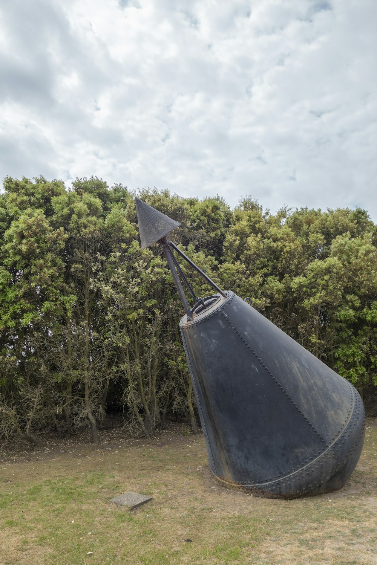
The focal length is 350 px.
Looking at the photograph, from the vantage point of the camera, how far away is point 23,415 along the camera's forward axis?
48.1 ft

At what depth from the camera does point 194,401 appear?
1738 centimetres

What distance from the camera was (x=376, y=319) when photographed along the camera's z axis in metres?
16.4

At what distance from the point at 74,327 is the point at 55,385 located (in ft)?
9.95

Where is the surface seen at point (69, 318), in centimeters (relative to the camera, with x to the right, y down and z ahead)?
(-498, 151, 1473)

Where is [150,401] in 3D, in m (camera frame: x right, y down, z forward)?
(-1.81, 5.62, 16.56)

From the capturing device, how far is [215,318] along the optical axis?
8.13 m

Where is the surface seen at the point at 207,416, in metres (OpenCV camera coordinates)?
(0.44, 3.17, 8.30)

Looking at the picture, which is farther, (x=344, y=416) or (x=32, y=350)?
(x=32, y=350)

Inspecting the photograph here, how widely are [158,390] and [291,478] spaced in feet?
34.2

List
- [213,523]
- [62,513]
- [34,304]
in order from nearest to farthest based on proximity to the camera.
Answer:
[213,523], [62,513], [34,304]

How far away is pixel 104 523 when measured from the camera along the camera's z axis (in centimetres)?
729

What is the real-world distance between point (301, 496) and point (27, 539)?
5.61 m

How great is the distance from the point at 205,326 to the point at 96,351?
28.6ft

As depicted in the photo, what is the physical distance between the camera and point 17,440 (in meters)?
15.6

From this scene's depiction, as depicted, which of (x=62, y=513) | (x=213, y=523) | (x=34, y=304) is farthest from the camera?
(x=34, y=304)

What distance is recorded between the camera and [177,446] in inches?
575

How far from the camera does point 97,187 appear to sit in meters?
18.5

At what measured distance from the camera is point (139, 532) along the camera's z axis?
22.0ft

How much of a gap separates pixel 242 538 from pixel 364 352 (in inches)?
544

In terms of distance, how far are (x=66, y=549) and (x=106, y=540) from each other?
699 millimetres

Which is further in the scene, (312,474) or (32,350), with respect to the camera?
(32,350)

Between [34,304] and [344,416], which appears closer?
[344,416]
